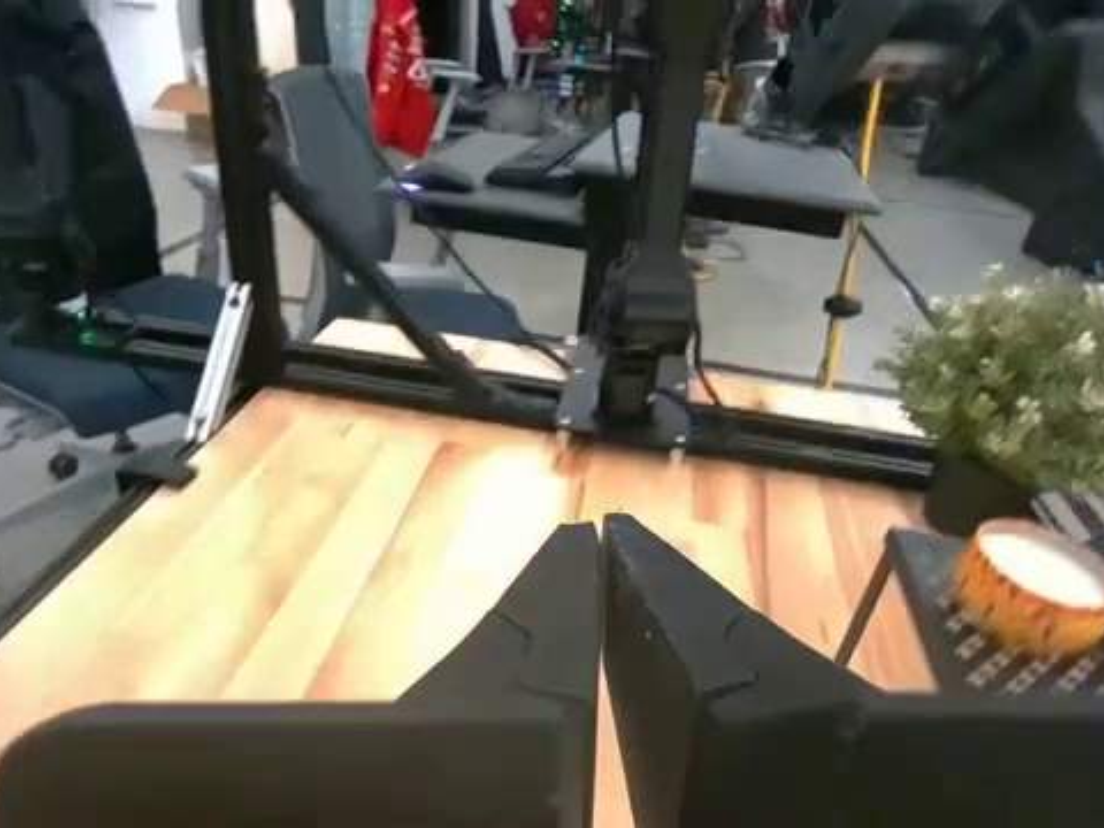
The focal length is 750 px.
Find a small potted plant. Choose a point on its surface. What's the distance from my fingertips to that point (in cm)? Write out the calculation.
Where the fingertips would meet: pixel (603, 545), depth ≈ 10.9 cm
Small potted plant: pixel (1036, 387), depth ≈ 51.8 cm
Forward = object depth − fingertip depth = 51.8 − 10.9 = 40.9 cm
Right of the fingertips ≈ 34.3 cm
Down from the fingertips ≈ -4.0 cm
Straight-line distance = √(forward² + right² + down²) = √(40.9² + 34.3² + (-4.0)²) = 53.5 cm
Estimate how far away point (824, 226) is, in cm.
110.1
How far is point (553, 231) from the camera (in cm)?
118.9
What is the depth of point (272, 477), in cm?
62.2
